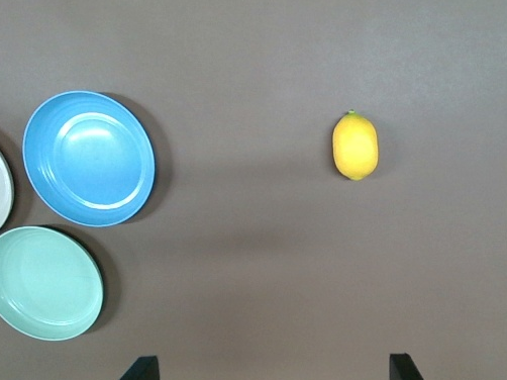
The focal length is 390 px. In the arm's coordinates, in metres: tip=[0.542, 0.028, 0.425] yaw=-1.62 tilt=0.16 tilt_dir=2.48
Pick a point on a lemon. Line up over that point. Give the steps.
Lemon: pixel (353, 134)
Going straight down, the gripper lands at: (317, 188)
Offset right in the picture ≈ 0.048 m
Offset up in the picture ≈ 0.078 m
Picture right, in the arm's axes = (cos(yaw), sin(yaw)) = (cos(-1.62), sin(-1.62)) = (-0.049, -0.999)
Picture up, in the arm's axes = (-sin(yaw), cos(yaw)) = (0.999, -0.049)
Move = offset right × picture right + offset up × picture up = 0.048 × (-0.049, -0.999) + 0.078 × (0.999, -0.049) = (0.076, -0.052) m
Target = tip + move = (0.542, 0.028) + (0.076, -0.052) = (0.618, -0.024) m
Length of the move = √(0.076² + (-0.052)²) = 0.092 m
Lined up already (within 0.02 m)? 0.092 ≥ 0.02, so no
